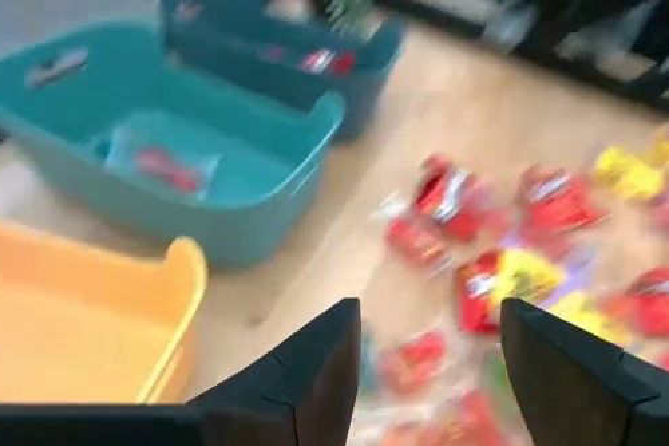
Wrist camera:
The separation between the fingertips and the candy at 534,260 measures 25.8 centimetres.
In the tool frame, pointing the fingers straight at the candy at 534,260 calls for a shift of 10.3 centimetres to the right and 7.4 centimetres down.
